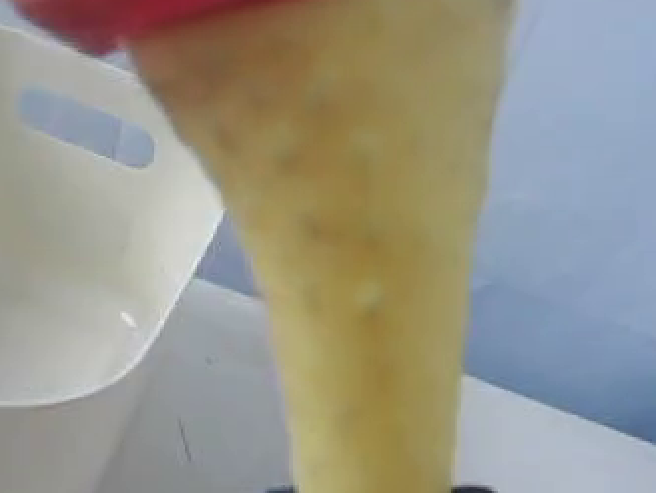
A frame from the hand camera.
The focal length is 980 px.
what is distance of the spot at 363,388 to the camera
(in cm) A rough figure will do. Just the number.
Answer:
9
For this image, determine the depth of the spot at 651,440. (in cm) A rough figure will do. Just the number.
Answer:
78
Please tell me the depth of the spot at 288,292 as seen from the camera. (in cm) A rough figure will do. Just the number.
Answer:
9
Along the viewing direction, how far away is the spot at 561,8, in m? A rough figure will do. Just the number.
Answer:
0.62
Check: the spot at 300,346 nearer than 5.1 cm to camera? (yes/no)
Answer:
no
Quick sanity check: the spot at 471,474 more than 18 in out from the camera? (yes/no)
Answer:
yes
